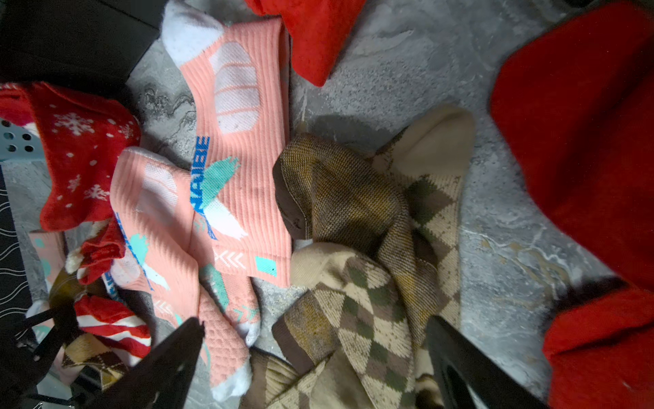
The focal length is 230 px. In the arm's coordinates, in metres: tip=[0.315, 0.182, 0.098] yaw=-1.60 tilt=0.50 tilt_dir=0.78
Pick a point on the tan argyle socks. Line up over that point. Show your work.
Tan argyle socks: at (367, 307)
Going straight down, the gripper lands at: (348, 281)
Offset right in the image ≈ 0.011 m
Offset up in the image ≈ -0.018 m
Image right, in the arm's axes = (cos(yaw), sin(yaw)) = (cos(-1.60), sin(-1.60)) = (-0.029, -1.000)
Image up, in the arm's axes = (-sin(yaw), cos(yaw)) = (1.000, -0.029)
Move = offset right * image right + offset up * image up = 0.011 * (-0.029, -1.000) + (-0.018) * (1.000, -0.029) = (-0.018, -0.010) m
Goal = tip + move = (0.315, 0.182) + (-0.018, -0.010) = (0.297, 0.172) m
Length of the move = sqrt((-0.018)^2 + (-0.010)^2) = 0.021 m
Lined up to begin with (within 0.02 m)? 0.021 >= 0.02, so no
